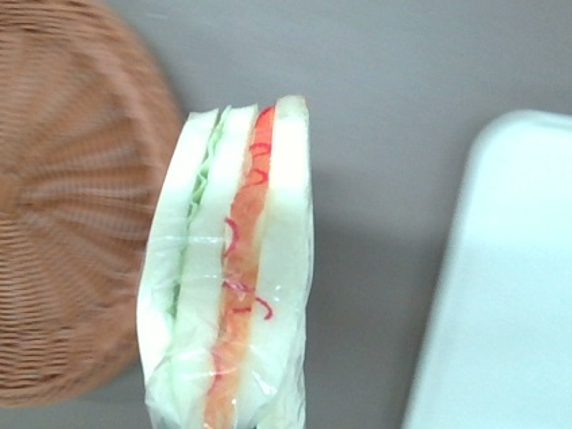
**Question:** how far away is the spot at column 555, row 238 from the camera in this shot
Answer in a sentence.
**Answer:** The camera is 362 mm from the spot at column 555, row 238.

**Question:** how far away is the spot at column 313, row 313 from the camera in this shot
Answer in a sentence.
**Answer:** The camera is 379 mm from the spot at column 313, row 313.

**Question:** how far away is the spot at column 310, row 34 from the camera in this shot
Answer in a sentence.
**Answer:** The camera is 352 mm from the spot at column 310, row 34.

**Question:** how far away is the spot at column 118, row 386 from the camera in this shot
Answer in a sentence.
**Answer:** The camera is 394 mm from the spot at column 118, row 386.

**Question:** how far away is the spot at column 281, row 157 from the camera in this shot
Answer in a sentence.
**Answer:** The camera is 167 mm from the spot at column 281, row 157.

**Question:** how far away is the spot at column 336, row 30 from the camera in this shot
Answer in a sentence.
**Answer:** The camera is 351 mm from the spot at column 336, row 30.

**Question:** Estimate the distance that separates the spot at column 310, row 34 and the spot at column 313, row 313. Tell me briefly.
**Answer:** Around 191 mm.

